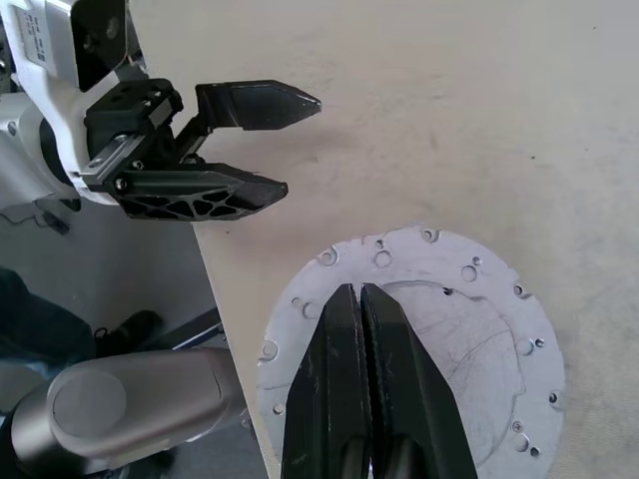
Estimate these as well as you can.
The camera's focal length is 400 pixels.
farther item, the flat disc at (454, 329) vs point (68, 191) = Point (68, 191).
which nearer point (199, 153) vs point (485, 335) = Point (485, 335).
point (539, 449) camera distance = 10 cm.
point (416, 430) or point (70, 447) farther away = Point (70, 447).
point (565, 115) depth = 22 cm.
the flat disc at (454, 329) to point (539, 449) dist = 3 cm.
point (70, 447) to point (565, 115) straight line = 41 cm.
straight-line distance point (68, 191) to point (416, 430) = 20 cm.
